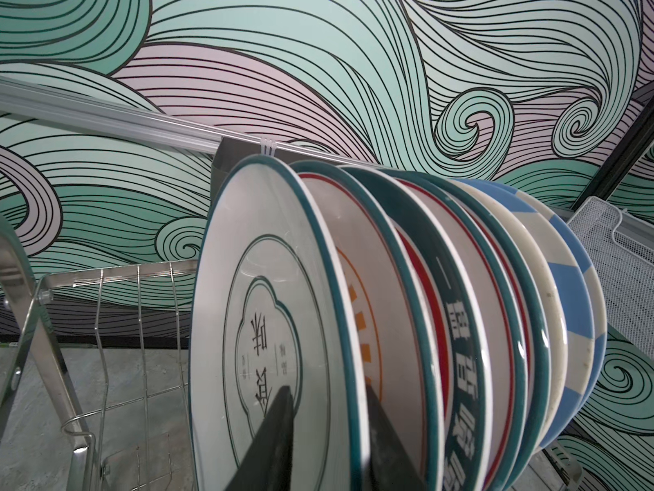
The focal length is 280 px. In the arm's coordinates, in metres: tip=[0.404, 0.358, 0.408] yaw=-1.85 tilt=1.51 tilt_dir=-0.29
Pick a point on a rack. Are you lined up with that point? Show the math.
Rack: at (18, 289)
Where the gripper would land if it went straight down: (320, 399)
Offset right in the picture ≈ -0.173 m
Offset up in the picture ≈ 0.074 m
Picture right, in the arm's axes = (cos(yaw), sin(yaw)) = (cos(-1.85), sin(-1.85)) = (-0.276, -0.961)
Picture up, in the arm's axes = (-sin(yaw), cos(yaw)) = (0.961, -0.276)
Move = offset right × picture right + offset up × picture up = -0.173 × (-0.276, -0.961) + 0.074 × (0.961, -0.276) = (0.119, 0.146) m
New position = tip + move = (0.404, 0.358) + (0.119, 0.146) = (0.523, 0.504) m
Distance to move = √(0.119² + 0.146²) = 0.188 m
Lined up (within 0.02 m)? 0.188 ≥ 0.02, so no
